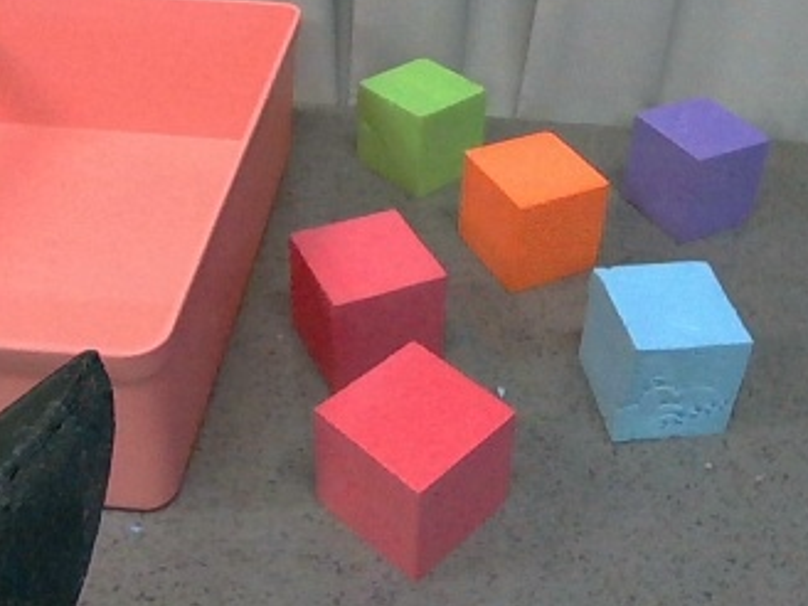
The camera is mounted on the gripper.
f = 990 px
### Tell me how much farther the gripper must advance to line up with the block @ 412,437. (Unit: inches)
8

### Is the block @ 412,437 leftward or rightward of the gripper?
left

